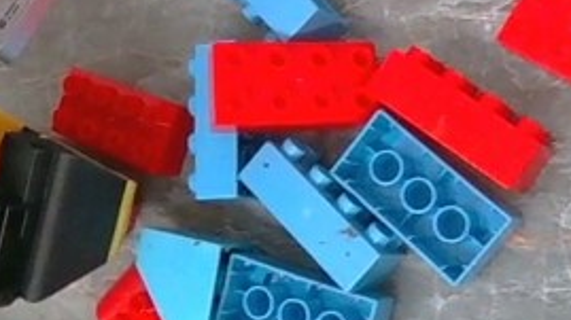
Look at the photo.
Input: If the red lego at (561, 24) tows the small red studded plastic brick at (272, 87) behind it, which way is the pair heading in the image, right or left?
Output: right
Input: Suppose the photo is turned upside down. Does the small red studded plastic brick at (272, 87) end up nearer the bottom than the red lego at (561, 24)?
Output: no
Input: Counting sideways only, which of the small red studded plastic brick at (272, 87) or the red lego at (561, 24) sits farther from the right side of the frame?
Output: the small red studded plastic brick
